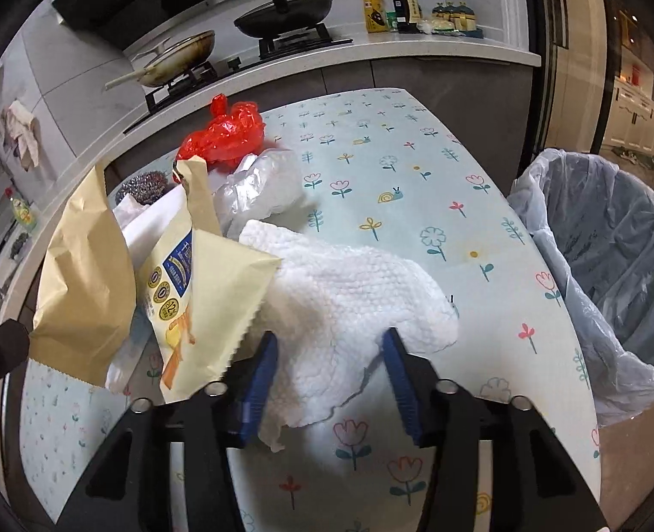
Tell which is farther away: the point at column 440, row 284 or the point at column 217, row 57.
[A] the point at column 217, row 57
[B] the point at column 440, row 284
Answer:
[A] the point at column 217, row 57
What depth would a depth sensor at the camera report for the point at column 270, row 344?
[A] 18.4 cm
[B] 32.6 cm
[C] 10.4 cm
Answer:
[C] 10.4 cm
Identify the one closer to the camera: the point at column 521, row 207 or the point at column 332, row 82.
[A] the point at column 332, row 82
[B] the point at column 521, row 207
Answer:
[B] the point at column 521, row 207
